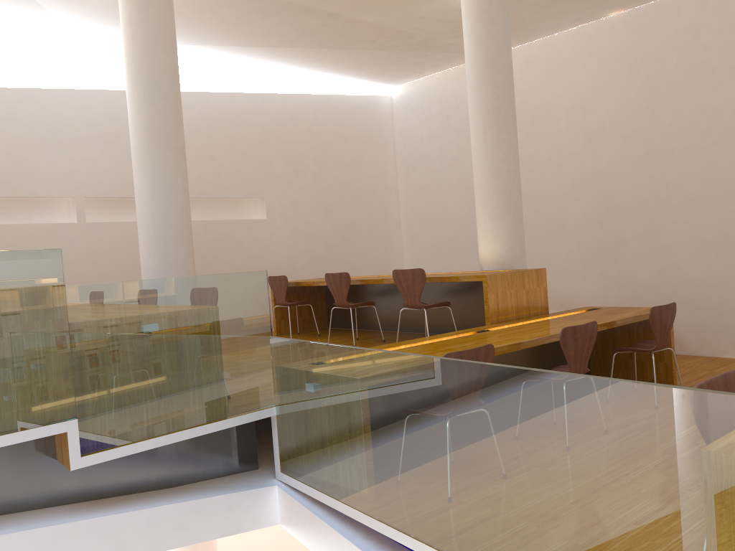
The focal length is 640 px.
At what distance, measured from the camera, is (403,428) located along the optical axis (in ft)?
8.64

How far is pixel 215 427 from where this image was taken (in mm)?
3333

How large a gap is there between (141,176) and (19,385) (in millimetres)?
2697

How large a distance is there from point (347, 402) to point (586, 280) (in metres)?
4.78

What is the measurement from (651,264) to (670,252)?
0.76 ft

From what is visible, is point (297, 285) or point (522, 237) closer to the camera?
point (522, 237)

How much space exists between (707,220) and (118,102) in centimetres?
601

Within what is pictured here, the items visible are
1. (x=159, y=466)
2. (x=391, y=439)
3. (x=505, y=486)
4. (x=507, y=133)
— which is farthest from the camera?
(x=507, y=133)

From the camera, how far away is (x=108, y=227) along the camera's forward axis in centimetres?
662

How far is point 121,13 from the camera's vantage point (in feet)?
16.7

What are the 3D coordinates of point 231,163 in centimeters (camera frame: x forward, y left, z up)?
(754, 161, 133)

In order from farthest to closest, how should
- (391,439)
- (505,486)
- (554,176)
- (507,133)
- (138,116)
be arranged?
(554,176)
(507,133)
(138,116)
(391,439)
(505,486)

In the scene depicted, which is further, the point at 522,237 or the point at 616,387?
the point at 522,237

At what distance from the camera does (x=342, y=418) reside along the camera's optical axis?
302 cm

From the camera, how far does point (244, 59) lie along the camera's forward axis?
24.3ft

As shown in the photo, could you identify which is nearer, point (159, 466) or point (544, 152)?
point (159, 466)

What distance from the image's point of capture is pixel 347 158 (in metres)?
8.65

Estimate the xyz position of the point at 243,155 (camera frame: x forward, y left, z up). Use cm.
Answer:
(765, 149, 144)

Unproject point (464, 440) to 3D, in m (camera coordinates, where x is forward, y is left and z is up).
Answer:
(2.34, -0.35, -0.60)

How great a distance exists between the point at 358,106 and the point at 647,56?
383 centimetres

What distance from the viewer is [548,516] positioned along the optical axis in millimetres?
2036

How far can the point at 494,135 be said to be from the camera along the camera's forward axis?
5.72 meters

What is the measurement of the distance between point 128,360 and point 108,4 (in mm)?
4095
